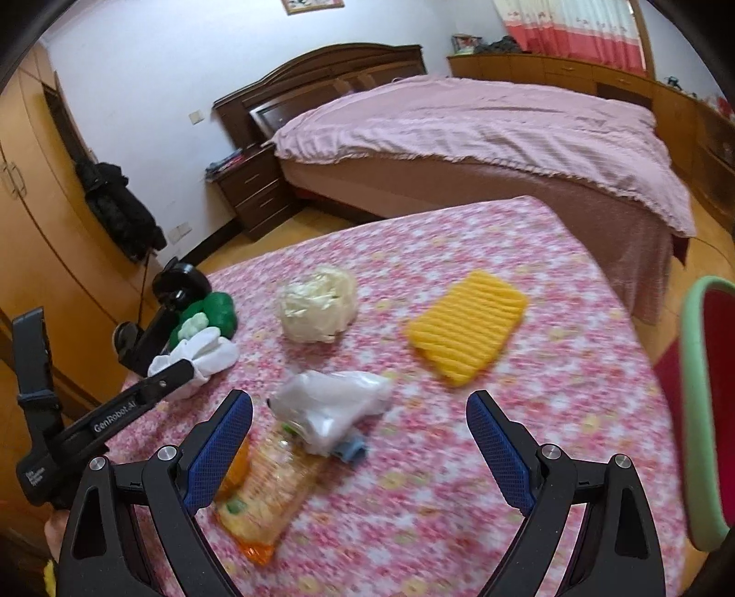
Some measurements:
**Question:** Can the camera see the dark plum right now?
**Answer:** No

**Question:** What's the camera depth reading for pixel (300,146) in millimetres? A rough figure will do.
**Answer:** ~1312 mm

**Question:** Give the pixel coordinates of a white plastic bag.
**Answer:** (335,408)

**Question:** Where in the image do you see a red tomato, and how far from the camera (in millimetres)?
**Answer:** Not in view

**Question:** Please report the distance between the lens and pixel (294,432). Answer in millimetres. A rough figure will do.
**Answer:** ~162 mm

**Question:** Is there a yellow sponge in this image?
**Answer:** Yes

